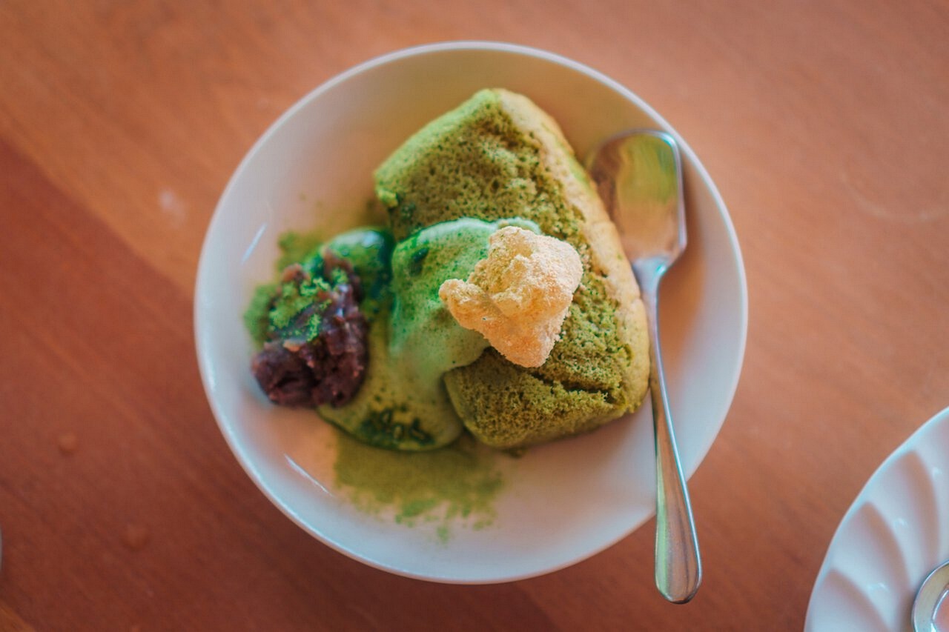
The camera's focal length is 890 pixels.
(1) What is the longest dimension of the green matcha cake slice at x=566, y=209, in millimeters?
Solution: 113 mm
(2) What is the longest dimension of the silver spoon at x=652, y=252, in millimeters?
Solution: 155 mm
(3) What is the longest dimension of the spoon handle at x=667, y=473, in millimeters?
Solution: 102 mm
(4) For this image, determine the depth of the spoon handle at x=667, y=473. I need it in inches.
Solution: 10.8 in
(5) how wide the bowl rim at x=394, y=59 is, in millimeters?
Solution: 176 mm
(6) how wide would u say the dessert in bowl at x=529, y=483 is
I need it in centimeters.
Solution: 18.0 cm
